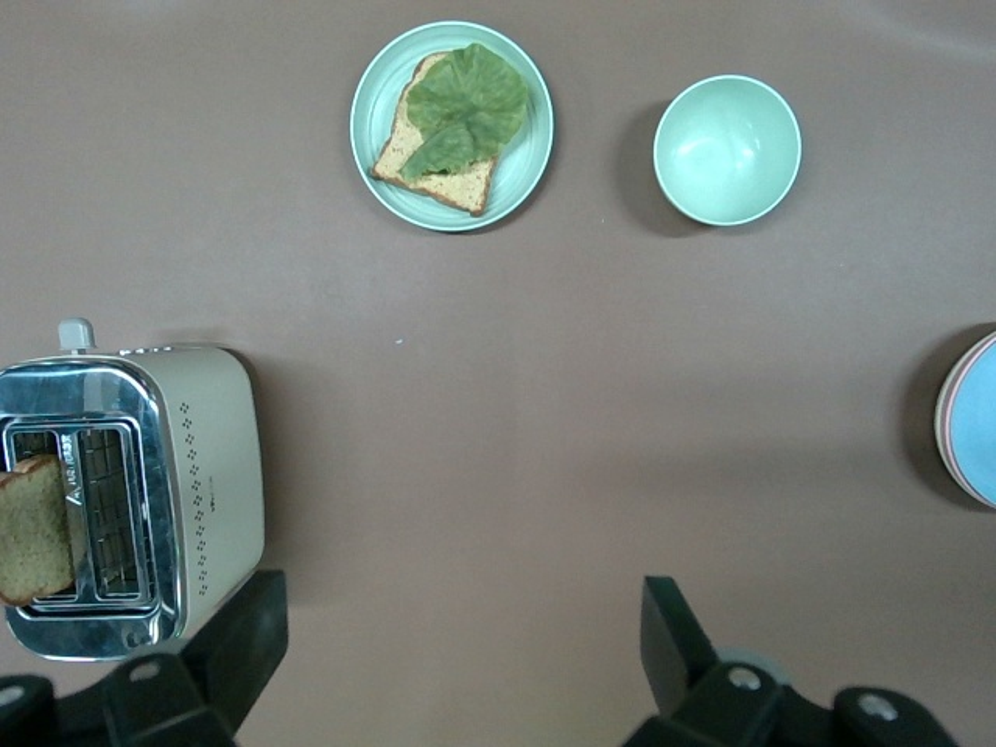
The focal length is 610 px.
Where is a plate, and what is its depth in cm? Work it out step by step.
Pixel: (523, 159)
Endpoints: (350, 126), (553, 126)
Apparent size = 553 - 350 = 203 px
Actual size ≈ 19.9 cm
Distance from the camera = focal length × actual size / apparent size = 610 × 19.9 / 203 = 59.8 cm
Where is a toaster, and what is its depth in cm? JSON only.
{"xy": [150, 427], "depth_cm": 46.9}
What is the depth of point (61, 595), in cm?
48.6
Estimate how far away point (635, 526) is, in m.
0.643
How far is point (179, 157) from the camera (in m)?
0.620
